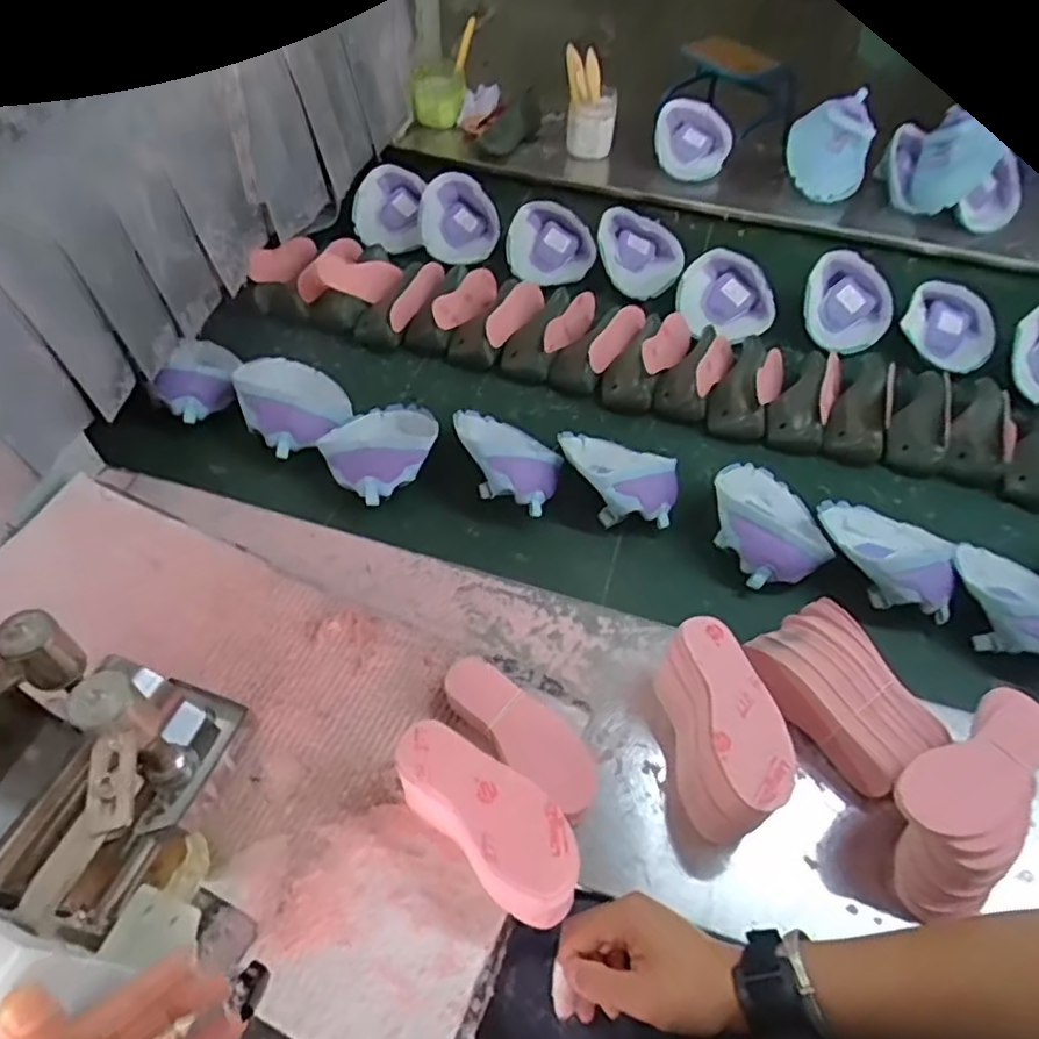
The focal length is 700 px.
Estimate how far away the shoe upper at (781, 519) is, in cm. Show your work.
Opposite edges: (718, 471), (801, 581)
Real span: about 14.6 cm
Span in pixels = sqrt((801 - 718)^2 + (581 - 471)^2) = 138 px
Distance = focal length * real span / span in pixels = 700 * 14.6 / 138 = 74.1 cm
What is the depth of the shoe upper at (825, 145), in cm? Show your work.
Opposite edges: (830, 98), (830, 204)
Real span: about 16.0 cm
Span in pixels = 204 - 98 = 106 px
Distance = focal length * real span / span in pixels = 700 * 16.0 / 106 = 105.7 cm
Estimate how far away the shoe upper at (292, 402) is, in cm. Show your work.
Opposite edges: (252, 360), (315, 446)
Real span: about 12.5 cm
Span in pixels = sqrt((315 - 252)^2 + (446 - 360)^2) = 107 px
Distance = focal length * real span / span in pixels = 700 * 12.5 / 107 = 81.8 cm
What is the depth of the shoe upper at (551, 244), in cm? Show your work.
Opposite edges: (505, 244), (596, 245)
Real span: about 13.2 cm
Span in pixels = sqrt((596 - 505)^2 + (245 - 244)^2) = 91 px
Distance = focal length * real span / span in pixels = 700 * 13.2 / 91 = 101.5 cm
